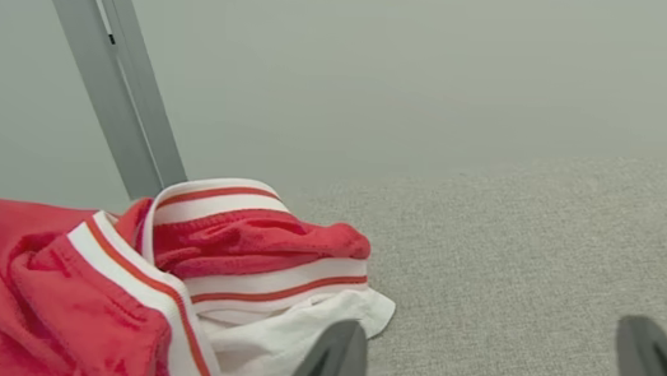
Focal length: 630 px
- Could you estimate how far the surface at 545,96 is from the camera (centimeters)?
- 72 centimeters.
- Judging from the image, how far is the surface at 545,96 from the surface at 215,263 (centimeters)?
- 56 centimeters.
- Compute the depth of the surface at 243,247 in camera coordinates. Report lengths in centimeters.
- 26 centimeters.
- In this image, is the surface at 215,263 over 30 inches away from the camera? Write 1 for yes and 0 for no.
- 0
